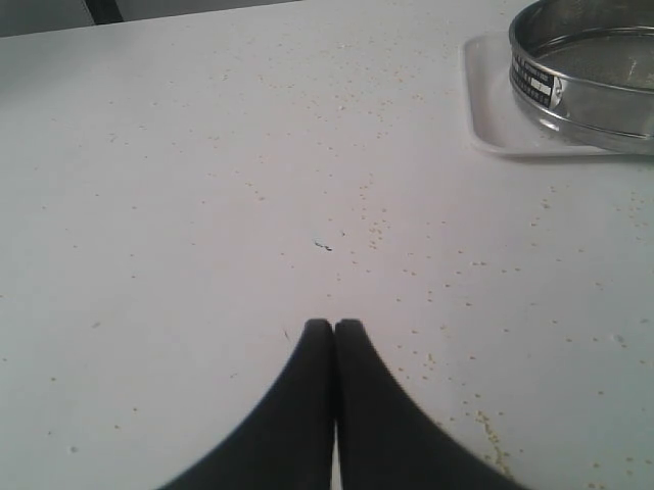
> If you stretched a string from the spot at pixel <353, 305> straight to the sieve seen at <582, 97>, how long would it be?
Around 21.1 centimetres.
> If you stretched a string from the spot at pixel <464, 333> straight to the spot at pixel <387, 472>, how long would it be?
Around 22.0 centimetres.
> If you stretched a string from the spot at pixel <428, 456> straight to the spot at pixel <435, 56>, how long would it be?
Around 48.9 centimetres.
> If you stretched a string from the spot at pixel <170, 214> straight to the spot at pixel <187, 263>, how long would it be?
Around 5.8 centimetres.
> How far off is the sieve seen at <582, 97> from whoever took this picture?
That's 34.1 centimetres.
> Distance of the spot at pixel <187, 263> from the lens?
It's 33.3 centimetres away.
